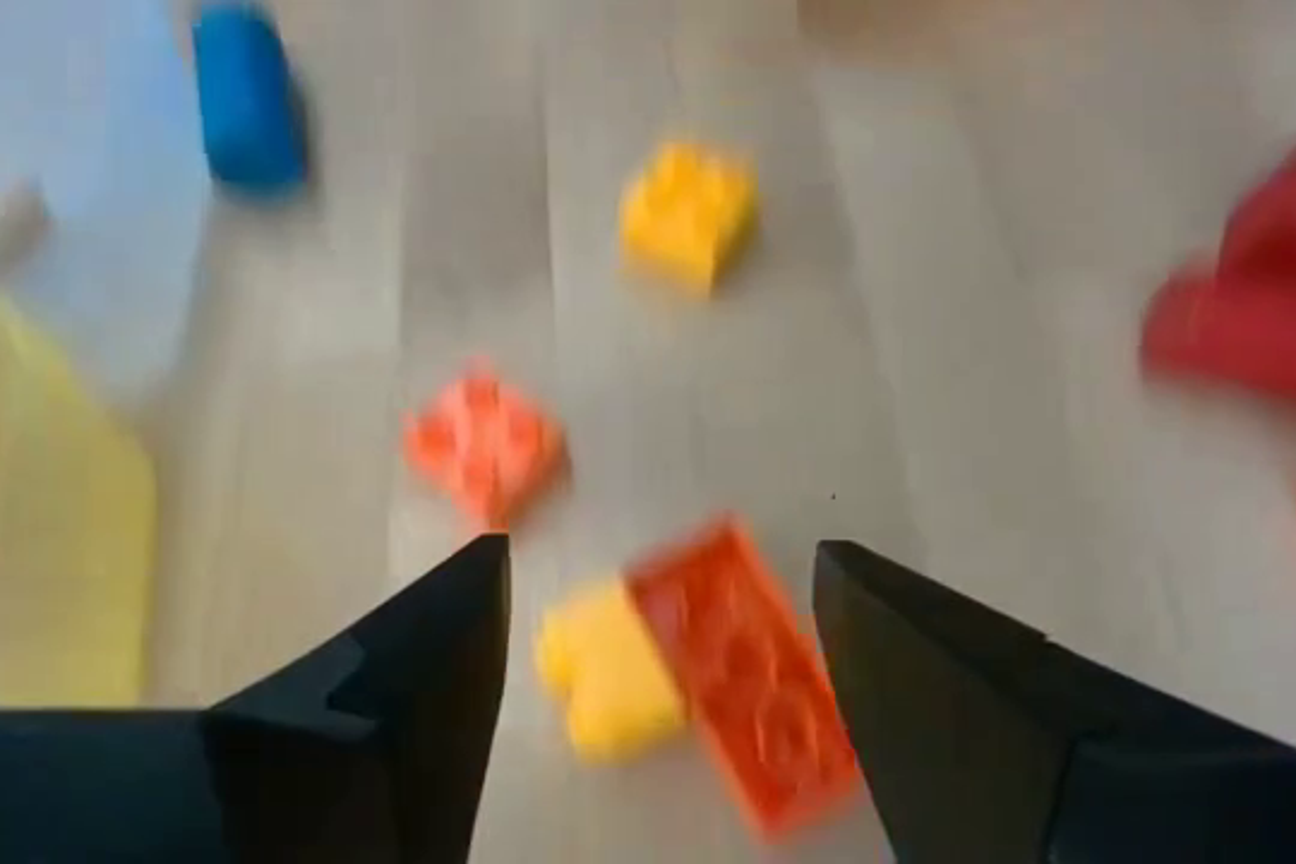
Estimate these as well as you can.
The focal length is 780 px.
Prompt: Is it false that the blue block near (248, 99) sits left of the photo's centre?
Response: no

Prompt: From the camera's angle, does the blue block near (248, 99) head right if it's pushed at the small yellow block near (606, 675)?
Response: yes

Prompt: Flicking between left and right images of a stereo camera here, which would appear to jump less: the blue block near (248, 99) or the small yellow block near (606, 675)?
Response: the blue block

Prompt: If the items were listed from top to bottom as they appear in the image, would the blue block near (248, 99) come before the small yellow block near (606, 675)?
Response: yes

